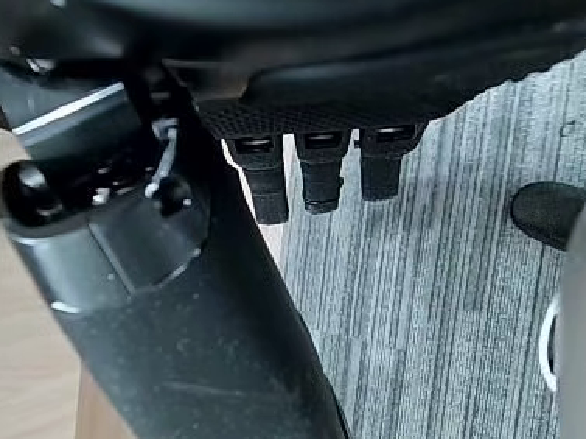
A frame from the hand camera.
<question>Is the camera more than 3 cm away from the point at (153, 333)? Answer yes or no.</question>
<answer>Yes.</answer>
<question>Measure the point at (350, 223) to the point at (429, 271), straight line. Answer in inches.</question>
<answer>About 4.9 in apart.</answer>
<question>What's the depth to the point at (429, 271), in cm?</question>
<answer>61.7 cm or so.</answer>
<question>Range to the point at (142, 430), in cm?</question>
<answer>Roughly 6.7 cm.</answer>
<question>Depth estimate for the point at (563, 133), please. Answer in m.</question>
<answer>Estimated at 0.560 m.</answer>
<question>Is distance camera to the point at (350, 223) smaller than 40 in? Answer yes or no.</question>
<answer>Yes.</answer>
